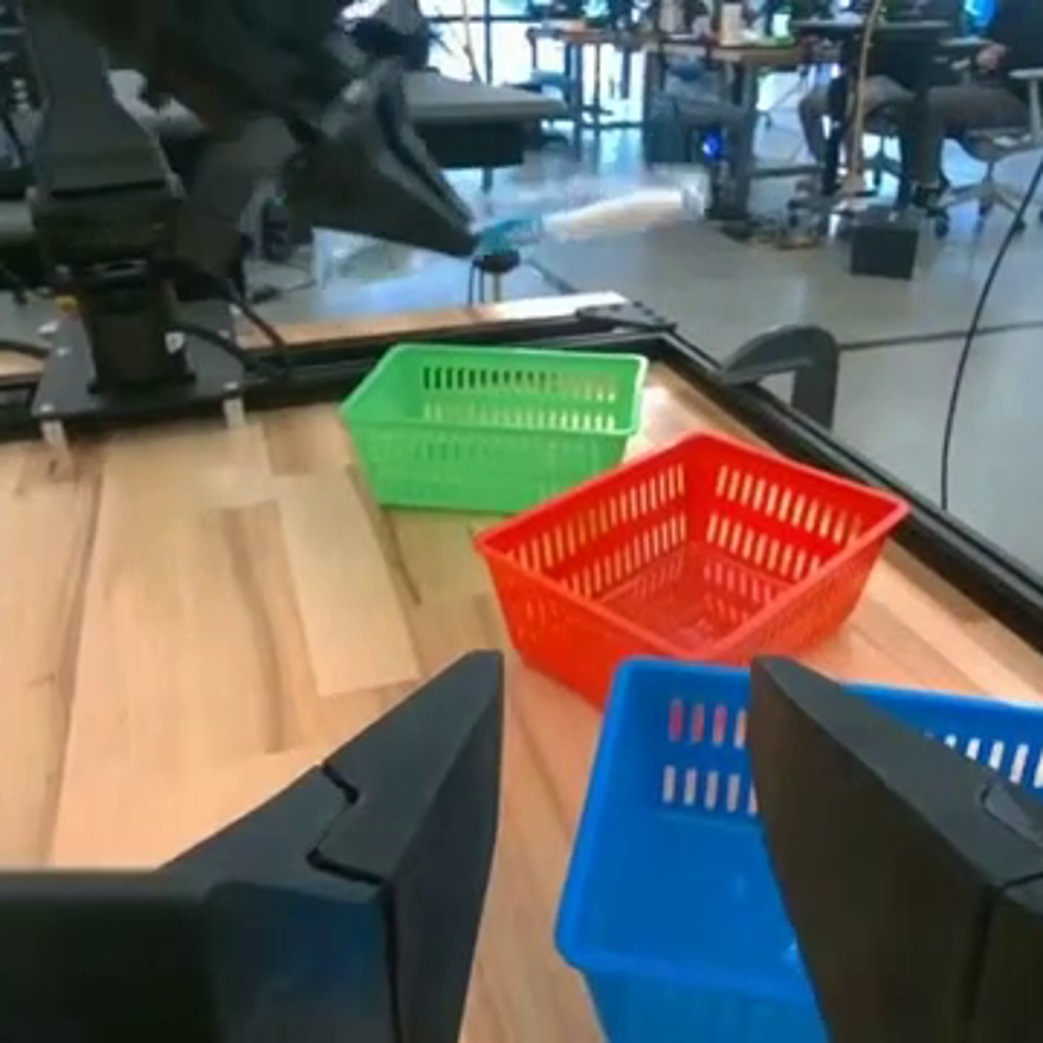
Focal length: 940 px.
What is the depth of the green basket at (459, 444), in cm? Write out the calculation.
Actual size ≈ 14.4 cm
Edge pixels: (348, 423), (629, 436)
Apparent size = √((629 - 348)² + (436 - 423)²) = 281 px
Distance from the camera = focal length · actual size / apparent size = 940 · 14.4 / 281 = 48.2 cm
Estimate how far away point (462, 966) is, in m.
0.083
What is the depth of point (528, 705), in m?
0.368
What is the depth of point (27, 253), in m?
0.820
